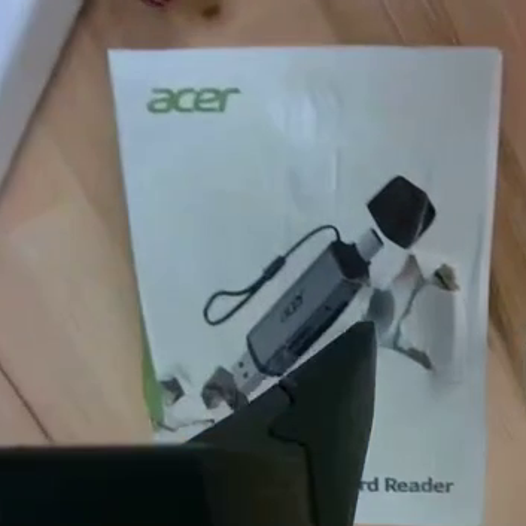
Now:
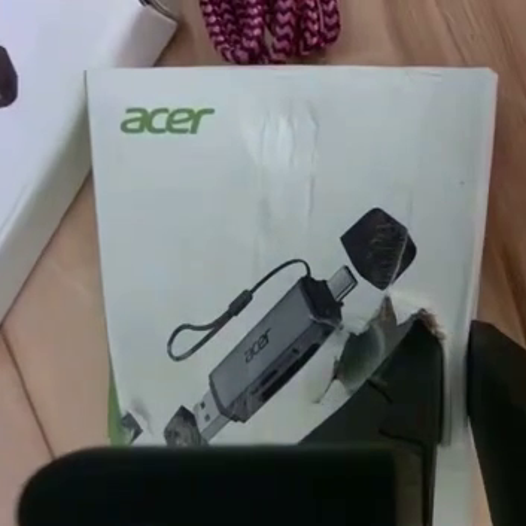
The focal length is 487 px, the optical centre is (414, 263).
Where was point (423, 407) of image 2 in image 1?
on the gripper
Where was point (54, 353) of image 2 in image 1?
[13, 316]
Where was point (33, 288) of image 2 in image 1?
out of view
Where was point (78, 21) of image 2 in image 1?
out of view
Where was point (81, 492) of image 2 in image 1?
on the gripper
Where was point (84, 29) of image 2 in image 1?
out of view
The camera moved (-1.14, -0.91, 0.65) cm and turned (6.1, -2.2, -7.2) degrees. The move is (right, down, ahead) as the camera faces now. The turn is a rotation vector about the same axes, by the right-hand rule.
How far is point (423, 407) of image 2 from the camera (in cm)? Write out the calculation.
Match in image 1: it moves with the camera, so can't triangulate
Depth by eye ≈ 6.8 cm
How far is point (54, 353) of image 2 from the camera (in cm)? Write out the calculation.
Match in image 1: (13, 316)
Lens distortion: too large to triangulate
Depth by eye ≈ 13.0 cm
